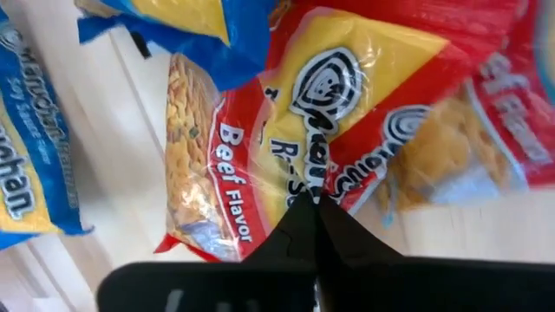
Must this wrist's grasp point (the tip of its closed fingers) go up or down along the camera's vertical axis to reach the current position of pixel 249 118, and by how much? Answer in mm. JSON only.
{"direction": "up", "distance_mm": 33}

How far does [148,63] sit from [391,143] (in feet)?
0.42

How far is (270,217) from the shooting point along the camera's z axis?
0.384ft

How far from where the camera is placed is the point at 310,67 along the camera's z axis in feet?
0.29

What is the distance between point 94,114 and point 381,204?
0.570 ft

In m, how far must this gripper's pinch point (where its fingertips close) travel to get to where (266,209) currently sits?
0.02

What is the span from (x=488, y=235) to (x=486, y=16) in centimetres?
10.4

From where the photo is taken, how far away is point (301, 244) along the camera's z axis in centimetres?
6.7

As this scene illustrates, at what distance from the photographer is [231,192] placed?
117mm

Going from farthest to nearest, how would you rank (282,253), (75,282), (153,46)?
(75,282)
(153,46)
(282,253)

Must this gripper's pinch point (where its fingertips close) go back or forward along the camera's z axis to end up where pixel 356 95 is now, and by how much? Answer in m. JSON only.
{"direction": "back", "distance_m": 0.021}

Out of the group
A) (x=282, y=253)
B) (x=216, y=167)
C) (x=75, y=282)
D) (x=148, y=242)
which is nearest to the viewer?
(x=282, y=253)

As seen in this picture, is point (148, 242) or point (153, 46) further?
point (148, 242)

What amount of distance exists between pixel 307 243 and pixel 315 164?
0.04 m

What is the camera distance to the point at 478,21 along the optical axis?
0.08 metres

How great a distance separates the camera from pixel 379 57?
0.267 feet

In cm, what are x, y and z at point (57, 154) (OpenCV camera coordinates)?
(-13.3, -0.2, 16.3)

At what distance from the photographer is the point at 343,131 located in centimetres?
9.6

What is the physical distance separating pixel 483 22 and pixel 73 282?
0.33 m

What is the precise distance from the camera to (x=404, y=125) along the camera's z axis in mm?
90

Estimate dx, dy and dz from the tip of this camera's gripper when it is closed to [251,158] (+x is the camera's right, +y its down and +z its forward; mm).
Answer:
(-23, -18, 0)

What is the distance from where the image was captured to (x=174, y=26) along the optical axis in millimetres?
72

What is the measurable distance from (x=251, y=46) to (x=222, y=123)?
0.04 m

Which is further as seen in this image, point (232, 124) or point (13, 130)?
point (13, 130)

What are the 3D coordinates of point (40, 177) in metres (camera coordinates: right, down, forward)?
(-0.136, 0.011, 0.155)

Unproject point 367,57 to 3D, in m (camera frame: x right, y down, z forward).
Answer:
(0.025, -0.030, 0.083)

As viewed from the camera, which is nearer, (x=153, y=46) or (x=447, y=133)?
(x=447, y=133)
